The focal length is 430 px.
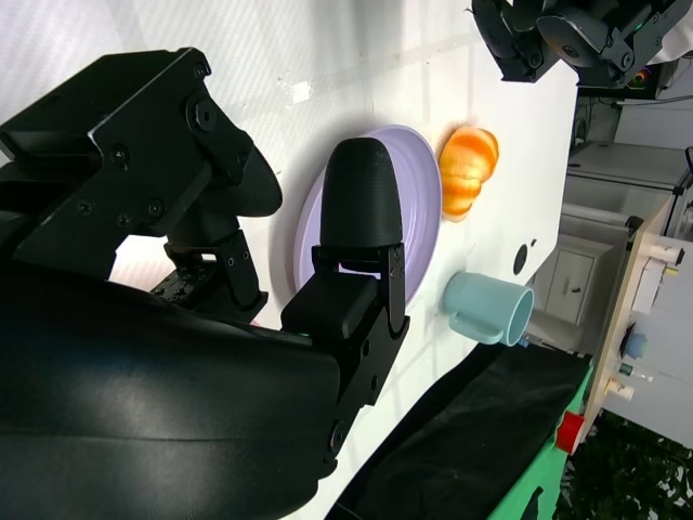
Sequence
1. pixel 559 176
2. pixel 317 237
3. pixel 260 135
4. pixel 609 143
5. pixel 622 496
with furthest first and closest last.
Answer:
pixel 622 496
pixel 609 143
pixel 559 176
pixel 317 237
pixel 260 135

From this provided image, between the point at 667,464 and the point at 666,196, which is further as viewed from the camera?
the point at 667,464

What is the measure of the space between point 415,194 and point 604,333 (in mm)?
2006

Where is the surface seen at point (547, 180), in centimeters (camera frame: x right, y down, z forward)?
(35.8, -15.0, 76.9)

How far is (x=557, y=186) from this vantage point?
83.2 cm

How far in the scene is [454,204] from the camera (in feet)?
1.543

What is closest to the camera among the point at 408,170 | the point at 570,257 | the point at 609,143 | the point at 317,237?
the point at 317,237

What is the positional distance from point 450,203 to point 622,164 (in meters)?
2.287

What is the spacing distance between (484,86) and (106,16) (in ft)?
1.340

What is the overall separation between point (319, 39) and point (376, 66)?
0.065 metres

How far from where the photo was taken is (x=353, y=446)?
0.490 meters

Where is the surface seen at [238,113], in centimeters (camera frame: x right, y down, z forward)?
(-7.0, -9.5, 26.9)

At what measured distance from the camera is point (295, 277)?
1.083ft

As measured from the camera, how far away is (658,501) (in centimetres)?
402.8

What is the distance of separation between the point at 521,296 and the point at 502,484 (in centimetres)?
56.6

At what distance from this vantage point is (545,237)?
861mm

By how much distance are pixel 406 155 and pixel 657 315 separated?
2316 mm

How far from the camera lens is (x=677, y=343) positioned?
2.130 meters

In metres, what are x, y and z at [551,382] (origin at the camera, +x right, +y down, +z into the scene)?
(0.513, 0.304, 1.077)

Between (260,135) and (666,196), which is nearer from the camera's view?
(260,135)

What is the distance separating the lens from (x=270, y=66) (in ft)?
0.903

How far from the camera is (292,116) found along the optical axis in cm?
29.9
